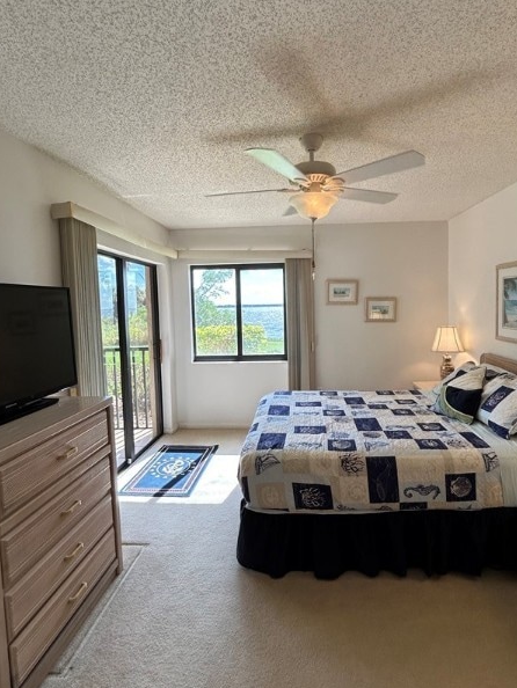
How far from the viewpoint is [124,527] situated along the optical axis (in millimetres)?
2833

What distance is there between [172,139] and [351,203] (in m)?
1.98

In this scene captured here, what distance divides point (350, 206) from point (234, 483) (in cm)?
287

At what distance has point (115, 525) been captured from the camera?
7.58 ft

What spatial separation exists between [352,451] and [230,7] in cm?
214

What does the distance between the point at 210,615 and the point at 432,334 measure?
3781mm

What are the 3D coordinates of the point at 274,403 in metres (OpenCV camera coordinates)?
(0.15, 0.52, 3.39)

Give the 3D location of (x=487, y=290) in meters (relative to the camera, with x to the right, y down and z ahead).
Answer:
(2.19, -0.52, 3.48)

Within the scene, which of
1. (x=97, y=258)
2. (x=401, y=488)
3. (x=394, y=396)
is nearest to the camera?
(x=401, y=488)

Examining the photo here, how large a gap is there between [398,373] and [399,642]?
10.5 feet

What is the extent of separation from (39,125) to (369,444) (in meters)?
2.60

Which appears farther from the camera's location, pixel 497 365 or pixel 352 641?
pixel 497 365

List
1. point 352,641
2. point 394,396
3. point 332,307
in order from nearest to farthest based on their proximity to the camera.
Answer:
point 352,641 → point 394,396 → point 332,307

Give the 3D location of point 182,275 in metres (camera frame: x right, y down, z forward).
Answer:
(-0.94, -0.89, 4.87)

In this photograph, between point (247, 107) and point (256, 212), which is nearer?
point (247, 107)

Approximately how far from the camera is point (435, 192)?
3264mm

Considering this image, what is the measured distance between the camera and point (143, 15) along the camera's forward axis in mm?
1265

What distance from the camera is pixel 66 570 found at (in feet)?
6.01

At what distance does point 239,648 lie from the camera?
1815 mm

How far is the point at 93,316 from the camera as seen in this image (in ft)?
9.21

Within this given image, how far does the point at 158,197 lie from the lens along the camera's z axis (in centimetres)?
343

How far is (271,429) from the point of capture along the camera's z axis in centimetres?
268

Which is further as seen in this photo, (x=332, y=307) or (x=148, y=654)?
(x=332, y=307)
